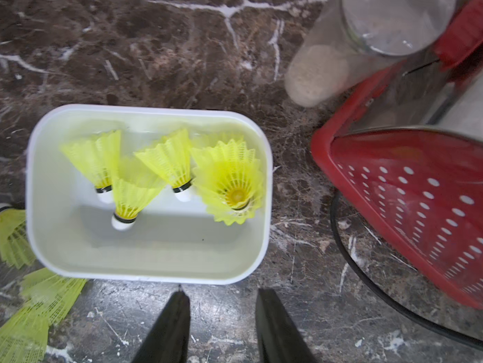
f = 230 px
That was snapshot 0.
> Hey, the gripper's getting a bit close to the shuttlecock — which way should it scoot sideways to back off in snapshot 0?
Right
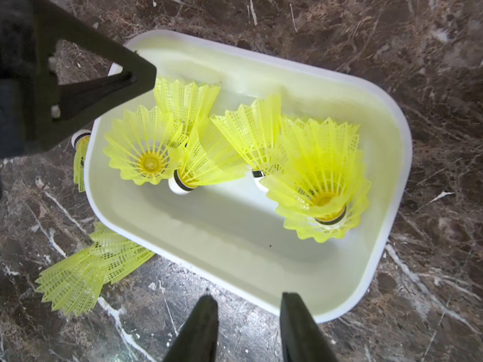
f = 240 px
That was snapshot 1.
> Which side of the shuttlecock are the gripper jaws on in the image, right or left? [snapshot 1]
Right
